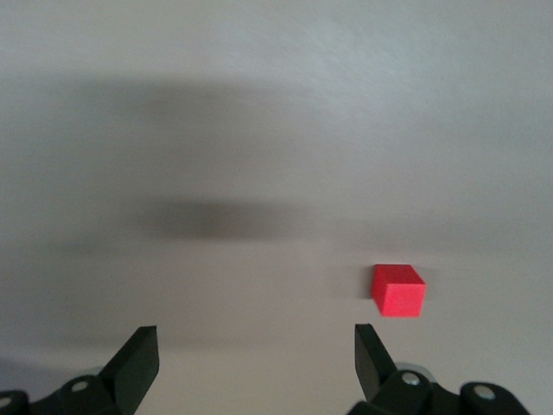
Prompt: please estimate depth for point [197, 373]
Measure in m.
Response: 0.353 m

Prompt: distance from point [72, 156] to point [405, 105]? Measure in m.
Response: 0.273 m

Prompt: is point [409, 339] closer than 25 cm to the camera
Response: no

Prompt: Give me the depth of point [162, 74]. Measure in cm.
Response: 25.2 cm

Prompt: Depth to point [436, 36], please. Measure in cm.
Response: 24.9 cm

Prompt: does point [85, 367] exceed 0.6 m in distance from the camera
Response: no

